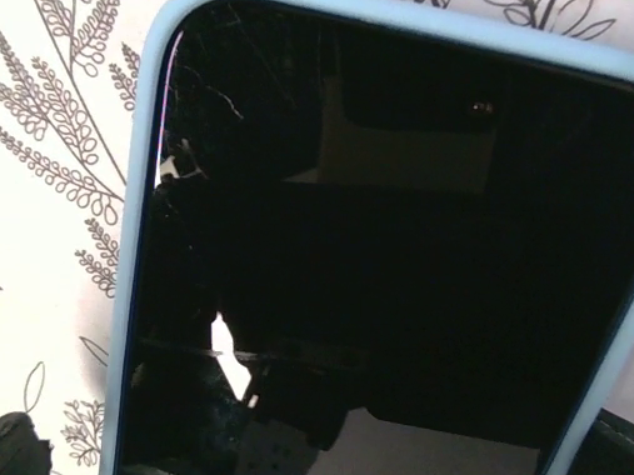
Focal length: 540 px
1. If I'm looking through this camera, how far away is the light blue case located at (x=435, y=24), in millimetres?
74
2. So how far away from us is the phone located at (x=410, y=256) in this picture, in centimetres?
8.3
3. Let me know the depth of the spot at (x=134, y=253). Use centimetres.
9.0
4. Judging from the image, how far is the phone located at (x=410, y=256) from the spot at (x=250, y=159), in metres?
0.029
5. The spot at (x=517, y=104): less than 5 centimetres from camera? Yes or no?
no
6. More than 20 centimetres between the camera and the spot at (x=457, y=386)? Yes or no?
no
